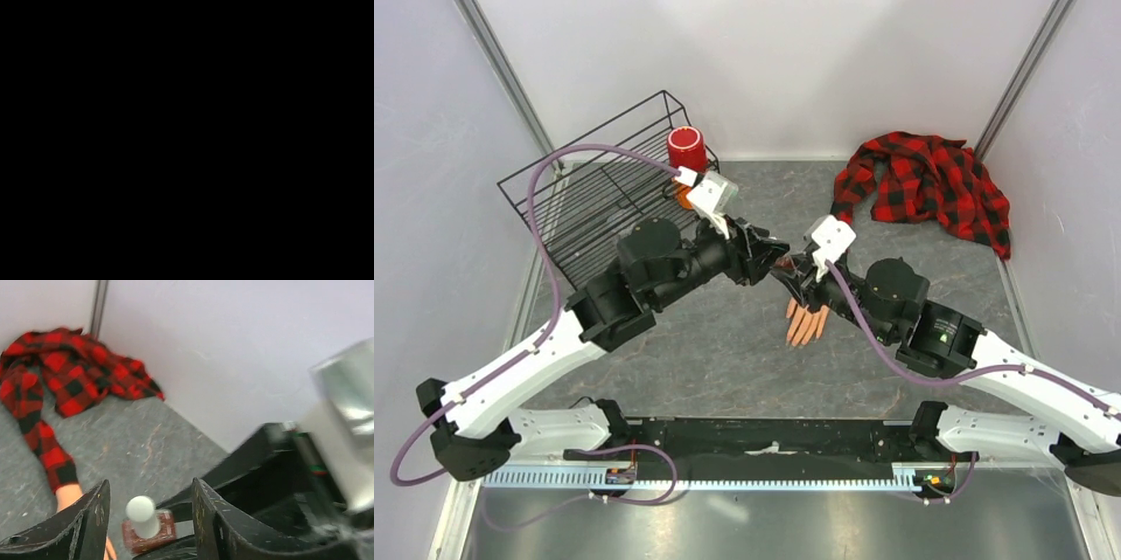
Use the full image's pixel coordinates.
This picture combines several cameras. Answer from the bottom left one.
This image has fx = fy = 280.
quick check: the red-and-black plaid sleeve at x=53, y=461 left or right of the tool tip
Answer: left
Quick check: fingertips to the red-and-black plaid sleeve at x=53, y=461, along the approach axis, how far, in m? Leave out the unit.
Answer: 0.248
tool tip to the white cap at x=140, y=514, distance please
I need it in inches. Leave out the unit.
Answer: 0.7
